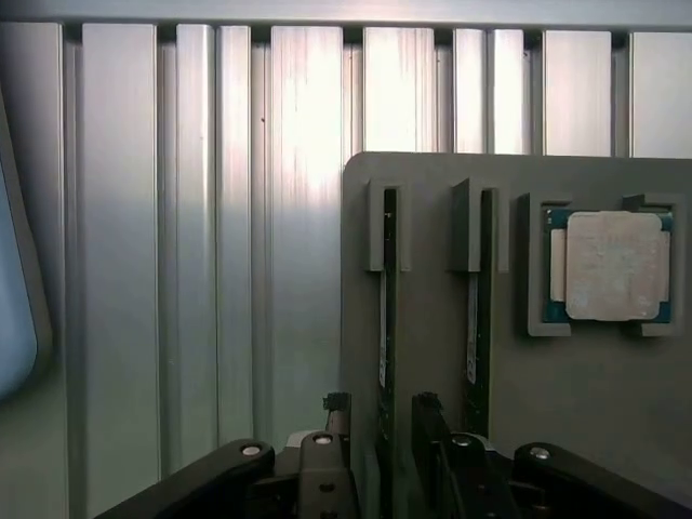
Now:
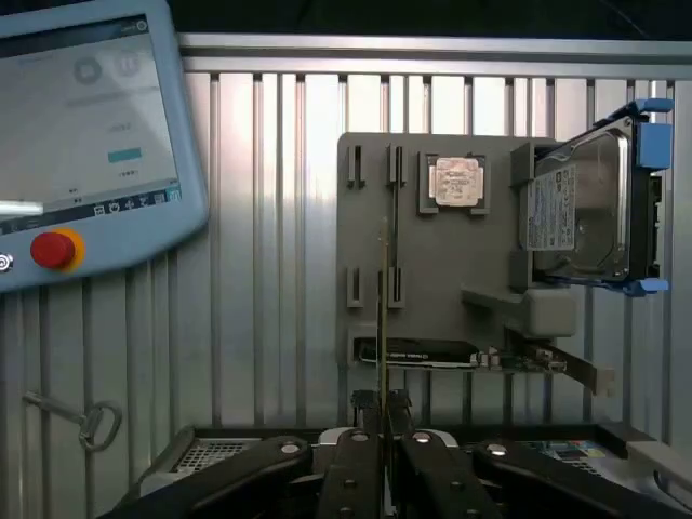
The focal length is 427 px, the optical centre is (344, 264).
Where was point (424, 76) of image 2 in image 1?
[526, 30]
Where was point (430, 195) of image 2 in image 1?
[555, 295]
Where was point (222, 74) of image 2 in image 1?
[89, 24]
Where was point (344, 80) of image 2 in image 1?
[355, 40]
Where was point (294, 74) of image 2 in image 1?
[247, 26]
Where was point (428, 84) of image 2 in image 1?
[534, 48]
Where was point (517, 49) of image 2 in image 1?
out of view
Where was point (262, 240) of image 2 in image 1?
[179, 387]
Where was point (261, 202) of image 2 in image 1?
[176, 305]
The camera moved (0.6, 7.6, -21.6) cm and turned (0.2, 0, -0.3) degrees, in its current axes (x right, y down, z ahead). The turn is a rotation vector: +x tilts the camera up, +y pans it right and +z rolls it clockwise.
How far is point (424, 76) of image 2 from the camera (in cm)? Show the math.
Same point in image 1: (526, 30)
Lens distortion: small
With the camera's turn undone = (526, 30) rotated by (-0.2, 0, 0.3) degrees = (527, 33)
Shift in x = 527 - 424 = 103 px
Pixels from centre = 527 - 344 = 183 px
Depth = (focal length * move right - pixels from centre * move ahead) / shift = (427 * 0.6 - 183 * (-21.6)) / 103 = (256.2 - (-3952.8)) / 103 = 4209 / 103 = 40.9 cm
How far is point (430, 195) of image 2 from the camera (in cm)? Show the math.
Same point in image 1: (555, 295)
Lens distortion: small
With the camera's turn undone = (555, 295) rotated by (-0.2, 0, 0.3) degrees = (555, 298)
Shift in x = 555 - 430 = 125 px
Pixels from centre = 555 - 344 = 211 px
Depth = (focal length * move right - pixels from centre * move ahead) / shift = (427 * 0.6 - 211 * (-21.6)) / 125 = (256.2 - (-4557.6)) / 125 = 4813.8 / 125 = 38.5 cm
